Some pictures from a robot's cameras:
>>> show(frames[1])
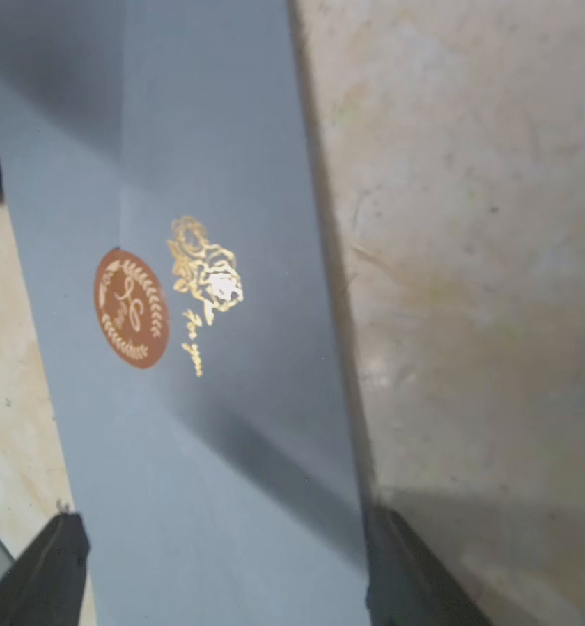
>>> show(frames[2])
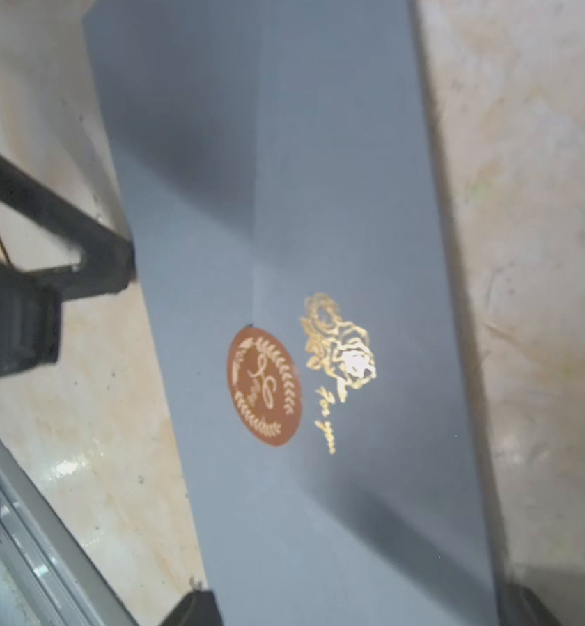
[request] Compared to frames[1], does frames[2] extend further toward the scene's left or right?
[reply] Left.
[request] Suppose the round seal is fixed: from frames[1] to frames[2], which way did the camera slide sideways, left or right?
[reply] Left.
